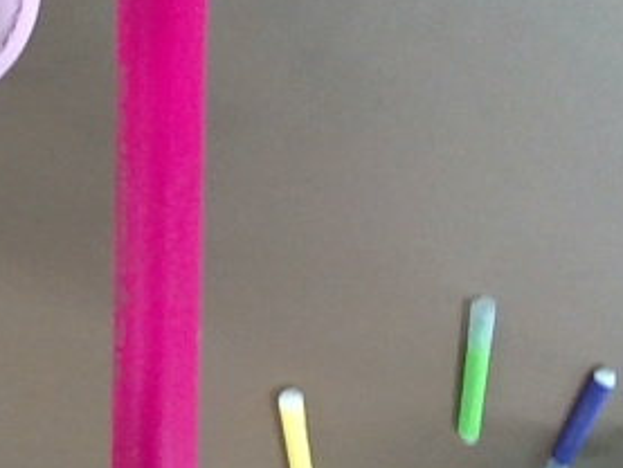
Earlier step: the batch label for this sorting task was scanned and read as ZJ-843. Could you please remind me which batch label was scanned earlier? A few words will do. Batch label ZJ-843
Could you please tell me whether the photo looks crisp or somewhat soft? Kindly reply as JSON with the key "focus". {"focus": "somewhat soft"}
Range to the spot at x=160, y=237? 131mm, roughly.
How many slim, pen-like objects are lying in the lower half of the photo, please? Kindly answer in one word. Three
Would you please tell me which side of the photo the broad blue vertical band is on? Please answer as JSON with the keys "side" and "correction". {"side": "left", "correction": "The broad vertical band is bright pink, not blue."}
